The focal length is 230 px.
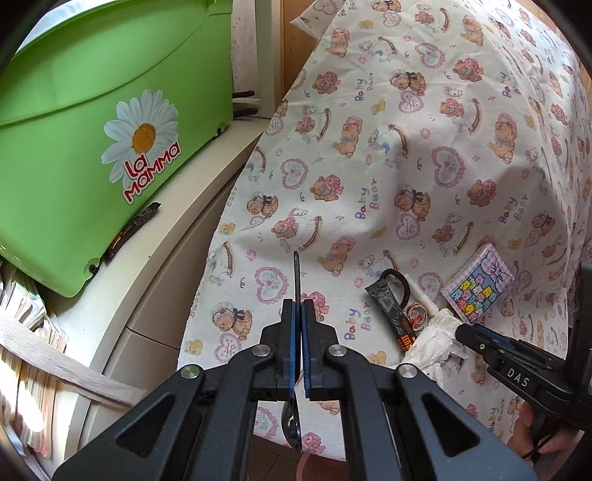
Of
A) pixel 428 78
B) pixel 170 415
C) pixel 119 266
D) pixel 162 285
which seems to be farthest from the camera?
pixel 162 285

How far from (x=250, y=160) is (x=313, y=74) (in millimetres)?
134

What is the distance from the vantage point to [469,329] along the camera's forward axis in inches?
5.85

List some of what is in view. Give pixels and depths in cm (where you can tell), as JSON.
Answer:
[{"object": "black sachet", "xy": [392, 315], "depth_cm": 19.0}, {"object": "lime-green bin", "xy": [93, 130]}]

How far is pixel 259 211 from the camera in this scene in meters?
0.245

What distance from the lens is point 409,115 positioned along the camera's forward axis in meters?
0.164

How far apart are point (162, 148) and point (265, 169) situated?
0.135 meters

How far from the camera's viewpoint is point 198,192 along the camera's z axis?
26.3cm

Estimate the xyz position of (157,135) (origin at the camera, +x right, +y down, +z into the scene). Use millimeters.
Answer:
(-161, -131, 208)

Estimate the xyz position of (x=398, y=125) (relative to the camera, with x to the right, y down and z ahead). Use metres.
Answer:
(0.094, -0.109, 0.168)

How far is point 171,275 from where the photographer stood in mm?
259

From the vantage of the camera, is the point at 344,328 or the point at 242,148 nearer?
the point at 344,328

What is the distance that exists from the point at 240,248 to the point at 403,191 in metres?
0.166

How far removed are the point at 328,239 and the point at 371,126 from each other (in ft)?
0.393

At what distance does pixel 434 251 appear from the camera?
0.201 meters

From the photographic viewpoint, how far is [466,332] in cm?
15.0

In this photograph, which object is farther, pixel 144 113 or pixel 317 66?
pixel 317 66

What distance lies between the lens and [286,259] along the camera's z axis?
223 millimetres
